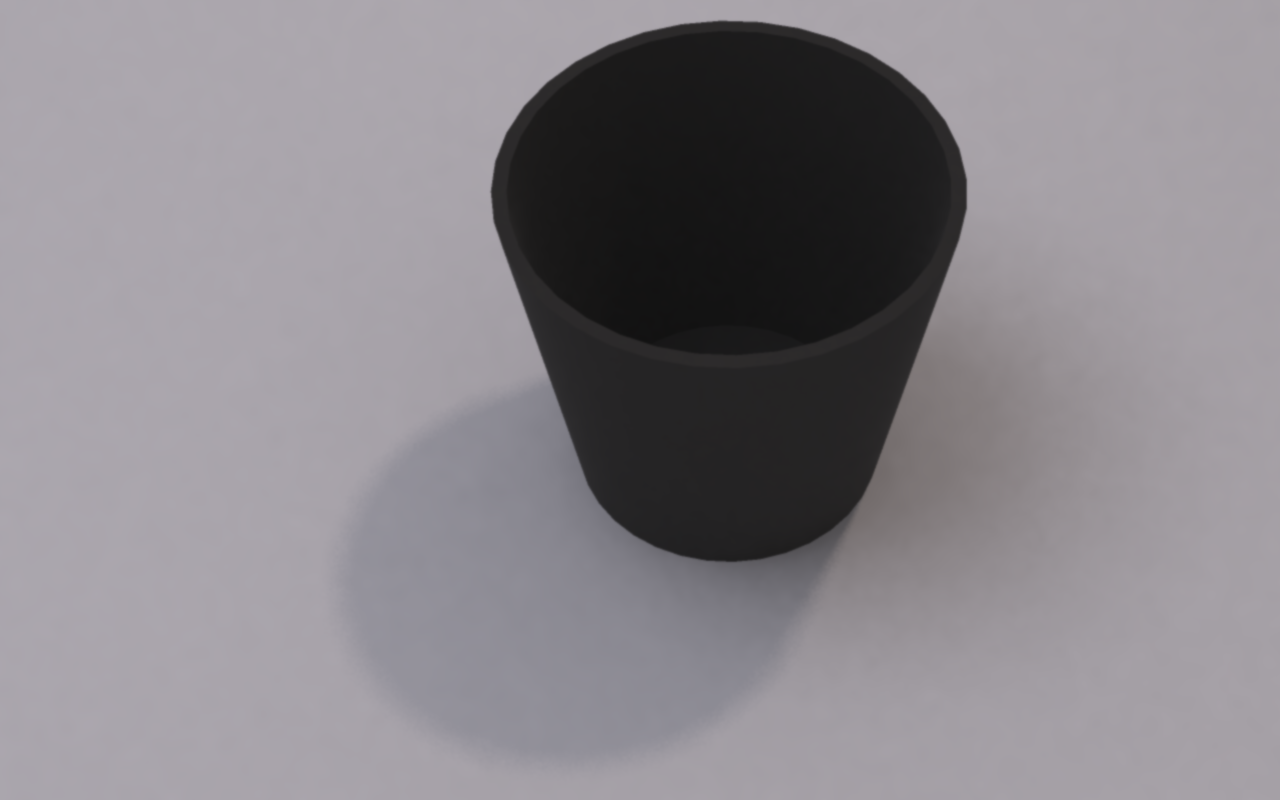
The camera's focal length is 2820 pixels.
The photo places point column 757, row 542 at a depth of 0.569 m.
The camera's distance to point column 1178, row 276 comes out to 0.621 m.
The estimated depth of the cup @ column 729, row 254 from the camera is 0.597 m.
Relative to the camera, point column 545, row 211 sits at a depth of 0.559 m.
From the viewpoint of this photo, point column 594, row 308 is 0.588 m away.
